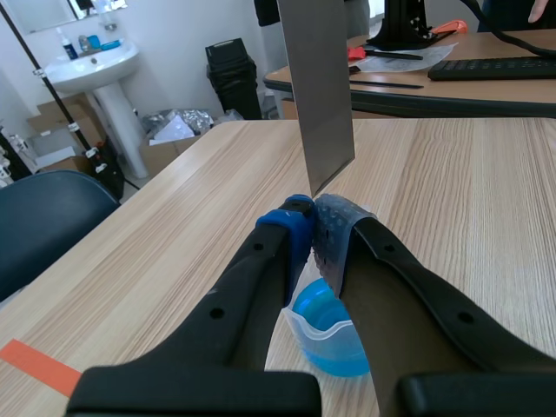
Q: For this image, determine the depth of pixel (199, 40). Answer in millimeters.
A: Maybe 2256 mm.
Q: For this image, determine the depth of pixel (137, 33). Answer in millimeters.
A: Maybe 2121 mm.
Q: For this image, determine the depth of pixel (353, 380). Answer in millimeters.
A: Maybe 252 mm.
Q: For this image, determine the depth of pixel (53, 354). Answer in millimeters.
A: Maybe 324 mm.
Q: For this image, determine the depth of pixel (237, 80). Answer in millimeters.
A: Maybe 2302 mm.
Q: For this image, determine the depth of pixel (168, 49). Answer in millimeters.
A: Maybe 2213 mm.
